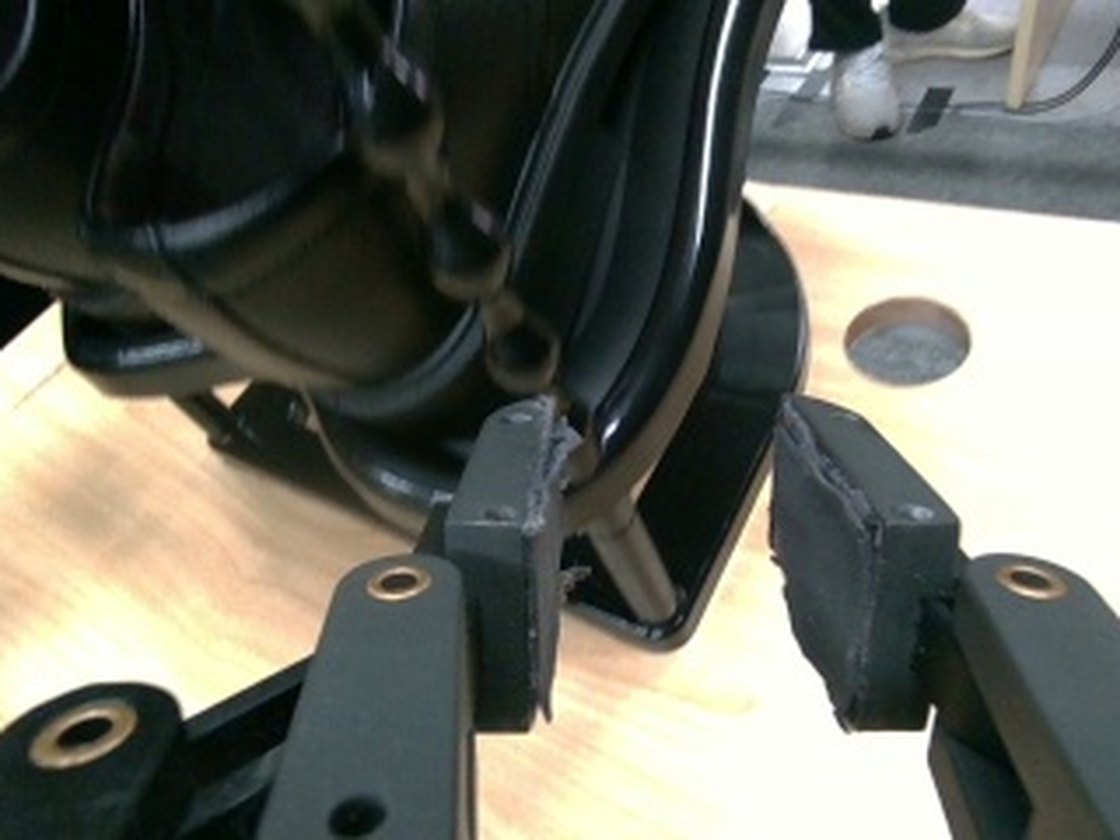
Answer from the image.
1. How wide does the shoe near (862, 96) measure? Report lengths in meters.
0.108 m
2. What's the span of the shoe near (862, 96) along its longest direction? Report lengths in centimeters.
16.8 cm
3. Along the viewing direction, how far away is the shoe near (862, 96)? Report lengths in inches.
55.9 in
